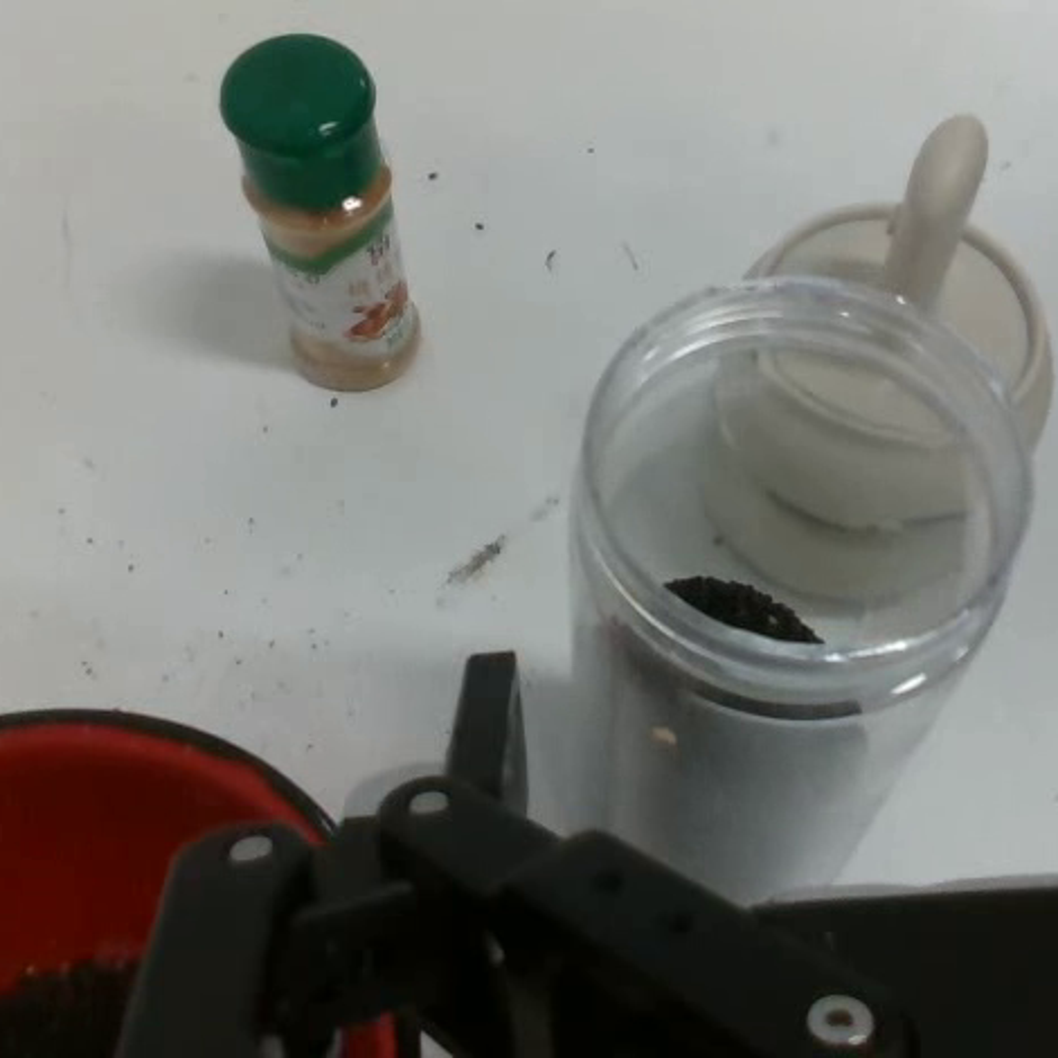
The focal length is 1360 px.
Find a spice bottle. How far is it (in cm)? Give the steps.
Pixel: (298, 95)
Edges: (263, 230), (390, 193)
Size in pixels = sqrt((390 - 263)^2 + (230 - 193)^2) = 132 px
True size: about 3.3 cm
Depth = focal length * true size / size in pixels = 1360 * 3.3 / 132 = 34.0 cm
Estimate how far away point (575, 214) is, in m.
0.438
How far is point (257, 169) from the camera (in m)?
0.327
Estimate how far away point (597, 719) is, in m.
0.355
